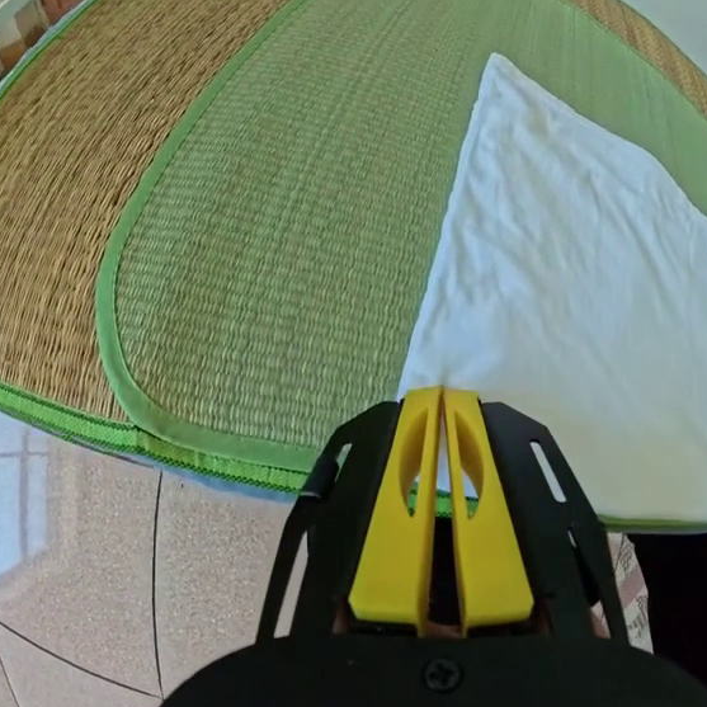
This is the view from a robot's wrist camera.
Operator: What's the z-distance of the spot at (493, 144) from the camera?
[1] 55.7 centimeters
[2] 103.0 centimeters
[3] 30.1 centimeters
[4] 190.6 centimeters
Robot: [3]
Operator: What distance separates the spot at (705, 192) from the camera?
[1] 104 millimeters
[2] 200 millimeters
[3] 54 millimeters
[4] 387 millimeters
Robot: [4]
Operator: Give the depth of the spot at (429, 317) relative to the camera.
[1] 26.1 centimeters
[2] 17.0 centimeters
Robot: [1]
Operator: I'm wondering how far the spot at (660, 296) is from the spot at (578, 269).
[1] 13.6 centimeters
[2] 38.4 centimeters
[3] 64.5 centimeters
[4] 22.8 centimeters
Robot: [1]
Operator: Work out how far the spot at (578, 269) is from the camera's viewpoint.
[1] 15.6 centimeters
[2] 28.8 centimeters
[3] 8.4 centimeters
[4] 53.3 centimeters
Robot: [2]
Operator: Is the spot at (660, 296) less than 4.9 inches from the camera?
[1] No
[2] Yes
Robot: [1]
